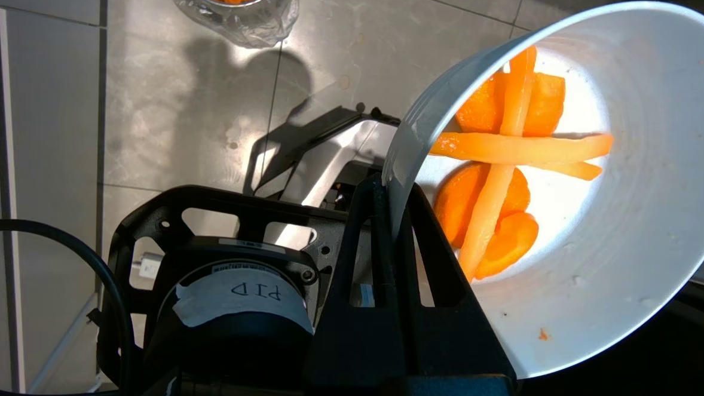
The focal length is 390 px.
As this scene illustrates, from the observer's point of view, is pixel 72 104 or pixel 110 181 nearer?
pixel 72 104

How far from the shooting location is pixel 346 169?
0.804 m

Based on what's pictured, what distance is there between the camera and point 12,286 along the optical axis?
22.31 inches

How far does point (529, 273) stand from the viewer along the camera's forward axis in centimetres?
21.6

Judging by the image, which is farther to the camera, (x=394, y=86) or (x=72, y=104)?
(x=394, y=86)

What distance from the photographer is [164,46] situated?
867mm

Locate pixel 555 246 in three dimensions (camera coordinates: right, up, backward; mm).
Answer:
(115, -28, -217)

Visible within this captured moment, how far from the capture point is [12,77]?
50.6 cm

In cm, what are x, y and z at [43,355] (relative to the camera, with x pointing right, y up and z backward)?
(-56.2, -28.7, -69.5)

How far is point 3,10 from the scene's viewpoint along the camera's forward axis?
1.557 feet

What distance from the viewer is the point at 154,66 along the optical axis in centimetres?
87.5

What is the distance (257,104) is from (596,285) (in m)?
0.879

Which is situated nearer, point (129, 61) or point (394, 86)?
point (129, 61)

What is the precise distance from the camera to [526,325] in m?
0.201

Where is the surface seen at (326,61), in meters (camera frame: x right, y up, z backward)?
(-0.064, 0.334, -0.961)

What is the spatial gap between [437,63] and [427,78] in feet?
0.150

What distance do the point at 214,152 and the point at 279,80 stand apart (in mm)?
240

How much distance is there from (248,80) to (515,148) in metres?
0.867

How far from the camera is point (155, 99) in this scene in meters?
0.897

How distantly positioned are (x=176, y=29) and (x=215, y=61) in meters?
0.101

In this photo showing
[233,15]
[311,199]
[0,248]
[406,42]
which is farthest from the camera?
[406,42]

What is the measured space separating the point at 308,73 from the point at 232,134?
0.237 metres

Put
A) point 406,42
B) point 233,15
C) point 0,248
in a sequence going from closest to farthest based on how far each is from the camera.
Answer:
point 0,248 → point 233,15 → point 406,42
